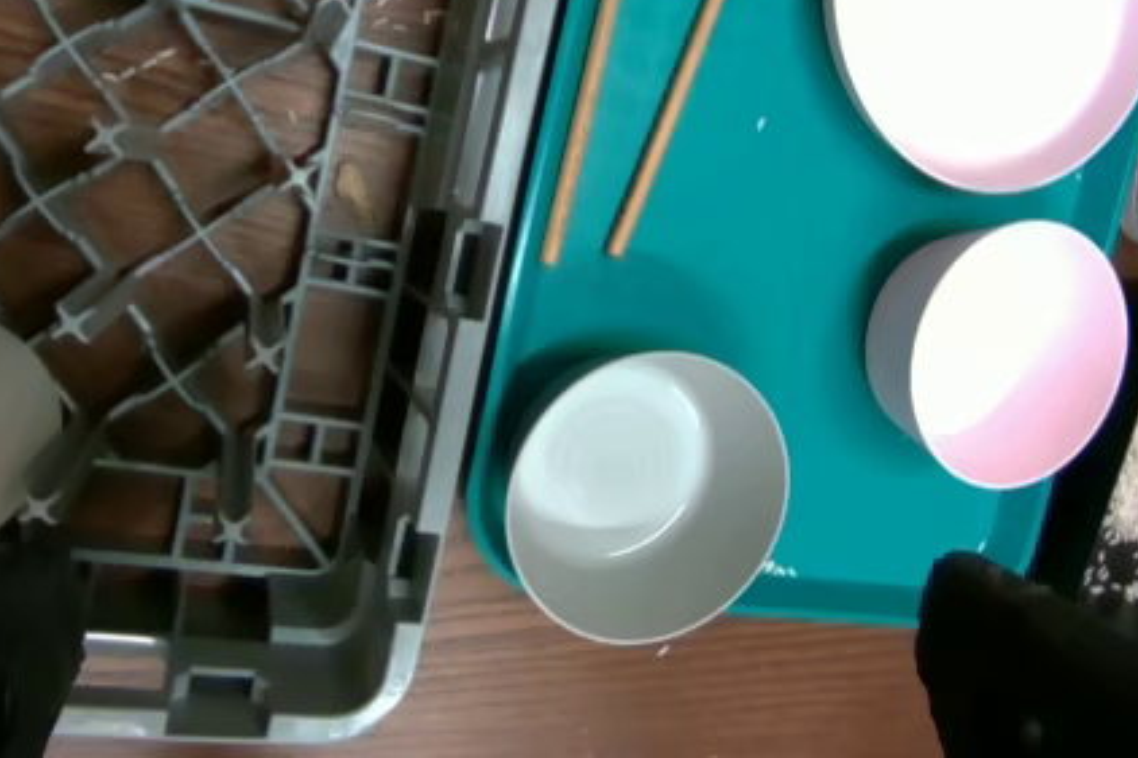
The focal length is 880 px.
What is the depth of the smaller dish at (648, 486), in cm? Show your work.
Physical span ≈ 11.6 cm
Edges: (648, 354), (648, 640)
Span in pixels = 640 - 354 = 286 px
Distance from the camera = focal length × physical span / span in pixels = 880 × 11.6 / 286 = 35.7 cm
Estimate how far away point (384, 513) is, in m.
0.309
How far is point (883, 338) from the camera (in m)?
0.395
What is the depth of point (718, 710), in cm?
42.4
